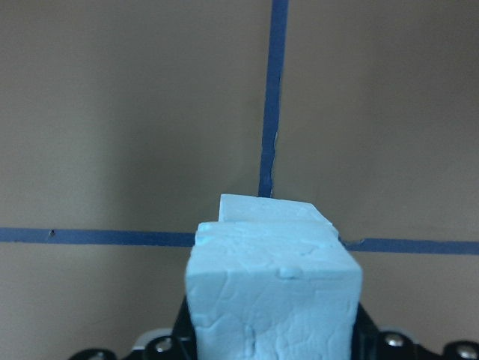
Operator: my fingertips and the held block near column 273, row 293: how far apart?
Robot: 40 millimetres.
